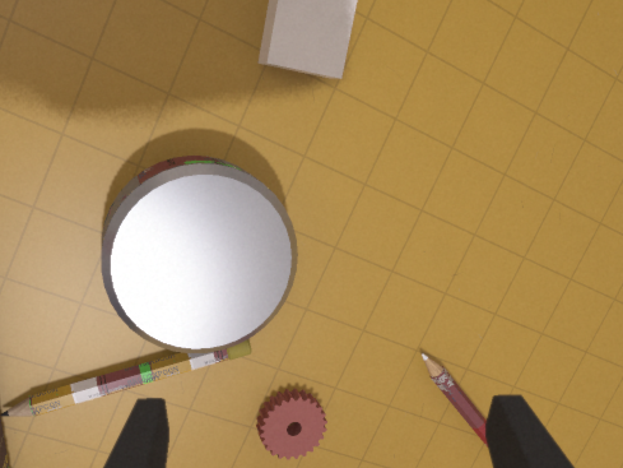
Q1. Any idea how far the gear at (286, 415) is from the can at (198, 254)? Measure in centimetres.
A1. 10.8 cm

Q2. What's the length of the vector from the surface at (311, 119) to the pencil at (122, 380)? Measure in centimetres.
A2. 15.2 cm

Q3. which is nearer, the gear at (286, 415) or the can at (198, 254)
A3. the can

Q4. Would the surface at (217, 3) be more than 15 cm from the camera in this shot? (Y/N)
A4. Y

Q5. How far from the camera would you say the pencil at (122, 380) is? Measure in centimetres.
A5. 31.2 cm

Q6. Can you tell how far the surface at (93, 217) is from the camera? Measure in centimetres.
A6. 30.0 cm

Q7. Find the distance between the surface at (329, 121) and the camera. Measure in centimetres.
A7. 32.3 cm

